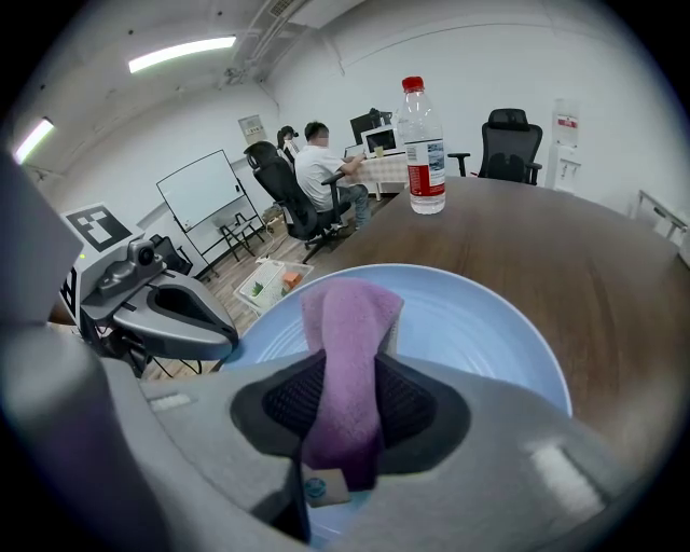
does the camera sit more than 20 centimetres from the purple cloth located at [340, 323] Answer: Nope.
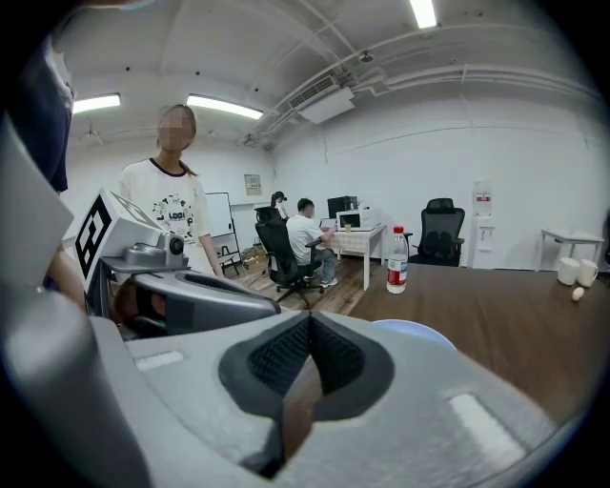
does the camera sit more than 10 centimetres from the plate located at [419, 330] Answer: Yep.
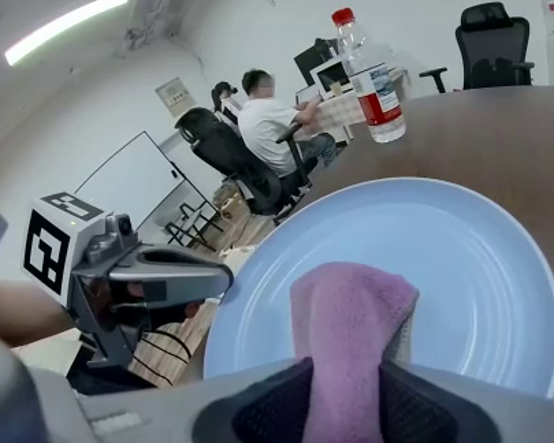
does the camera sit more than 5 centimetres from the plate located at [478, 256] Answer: Yep.
